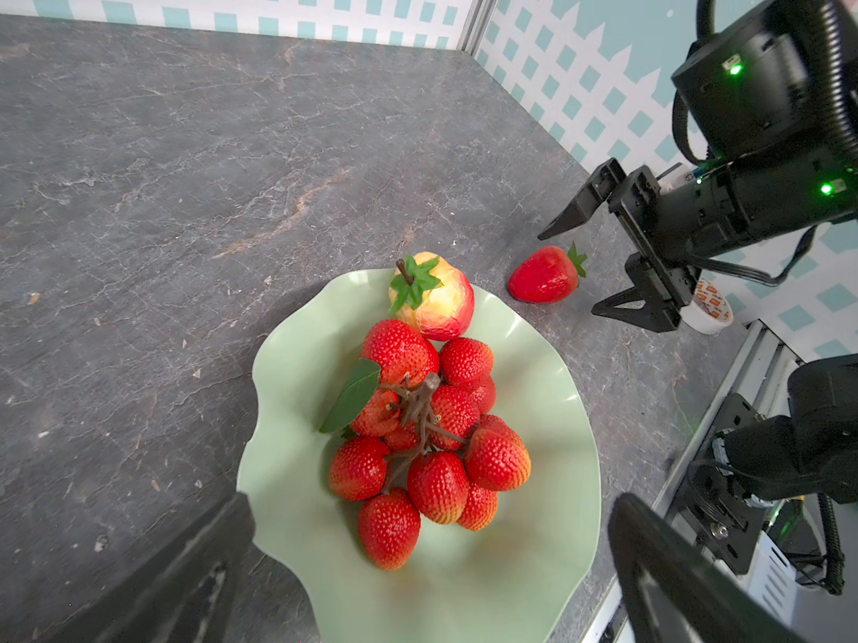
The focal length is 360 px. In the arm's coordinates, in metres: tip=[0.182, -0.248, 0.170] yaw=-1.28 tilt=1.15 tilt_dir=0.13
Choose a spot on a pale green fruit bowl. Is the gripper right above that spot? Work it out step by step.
Pale green fruit bowl: pixel (481, 585)
Going straight down, the gripper lands at: (343, 561)
Offset right in the image ≈ 0.084 m
Offset up in the image ≈ -0.008 m
Image right, in the arm's axes = (cos(yaw), sin(yaw)) = (cos(-1.28), sin(-1.28)) = (0.287, -0.958)
Image up, in the arm's axes = (-sin(yaw), cos(yaw)) = (0.958, 0.287)
Move = offset right · image right + offset up · image up = 0.084 · (0.287, -0.958) + (-0.008) · (0.958, 0.287) = (0.016, -0.083) m
Goal = tip + move = (0.182, -0.248) + (0.016, -0.083) = (0.198, -0.331) m
Length of the move = √(0.016² + (-0.083)²) = 0.085 m
Lined up (within 0.02 m)? 0.085 ≥ 0.02, so no
